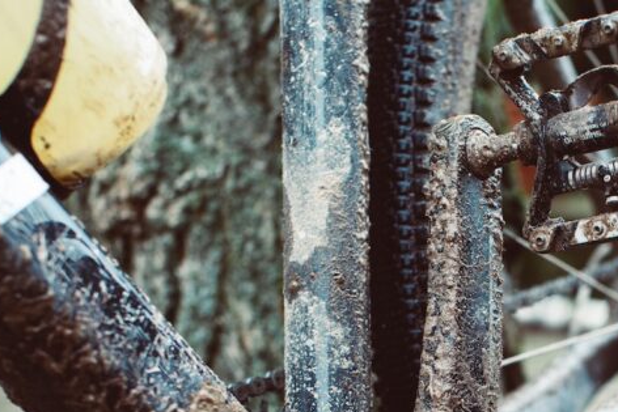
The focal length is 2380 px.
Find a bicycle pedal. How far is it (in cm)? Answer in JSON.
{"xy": [605, 128], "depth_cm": 102.0}
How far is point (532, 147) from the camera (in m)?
1.032
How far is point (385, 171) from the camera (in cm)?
112.0
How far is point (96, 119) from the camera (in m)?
0.951
